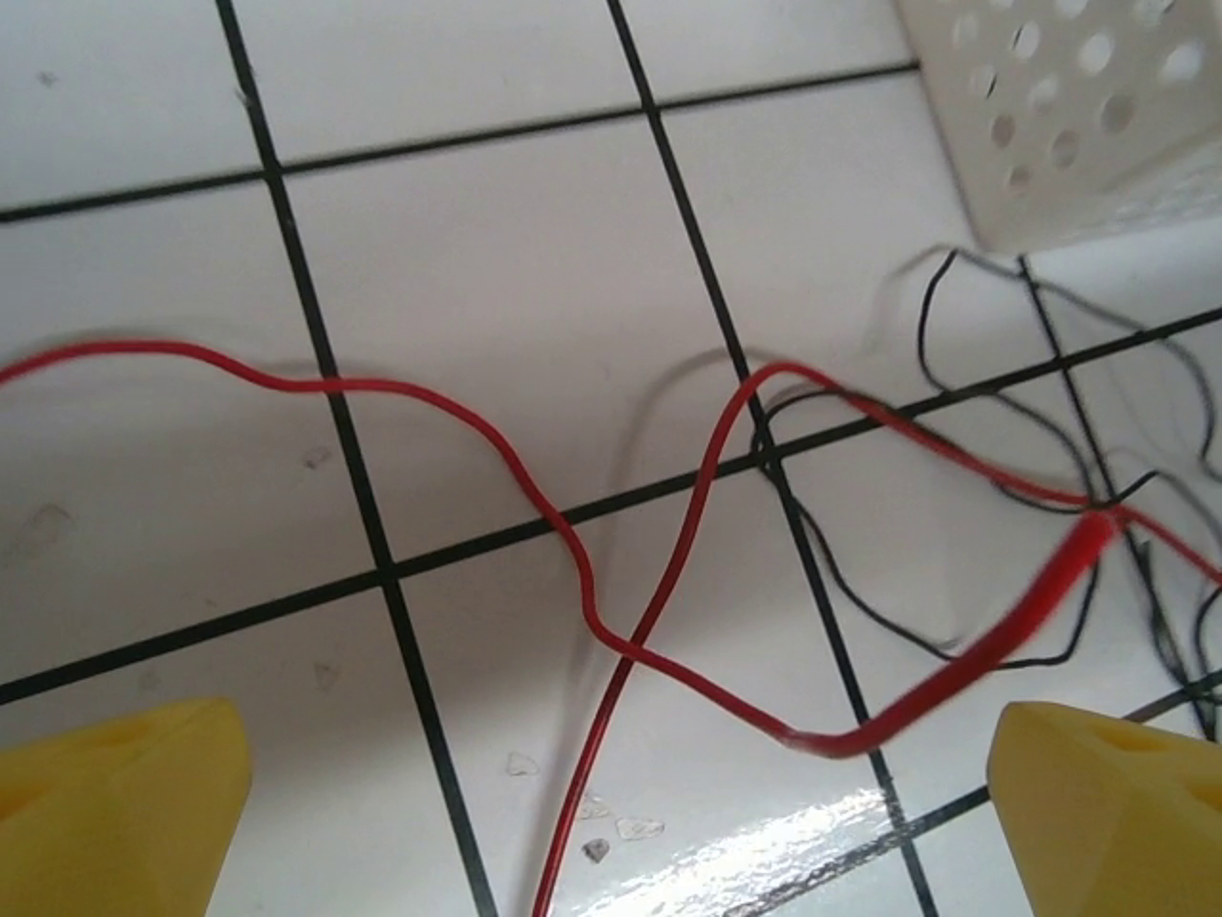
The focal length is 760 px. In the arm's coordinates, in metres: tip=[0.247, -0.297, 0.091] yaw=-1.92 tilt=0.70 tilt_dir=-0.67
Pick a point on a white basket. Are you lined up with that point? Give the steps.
White basket: at (1079, 106)
Where the gripper would land, going straight down: (522, 682)
Error right in the picture ≈ 0.122 m
Error up in the picture ≈ 0.135 m
Picture right, in the arm's axes = (cos(yaw), sin(yaw)) = (cos(-1.92), sin(-1.92)) = (-0.342, -0.940)
Picture up, in the arm's axes = (-sin(yaw), cos(yaw)) = (0.940, -0.342)
Move = error right × picture right + error up × picture up = 0.122 × (-0.342, -0.940) + 0.135 × (0.940, -0.342) = (0.085, -0.161) m
New position = tip + move = (0.247, -0.297) + (0.085, -0.161) = (0.332, -0.458) m
Distance to move = √(0.085² + (-0.161)²) = 0.182 m
Lined up (within 0.02 m)? 0.182 ≥ 0.02, so no
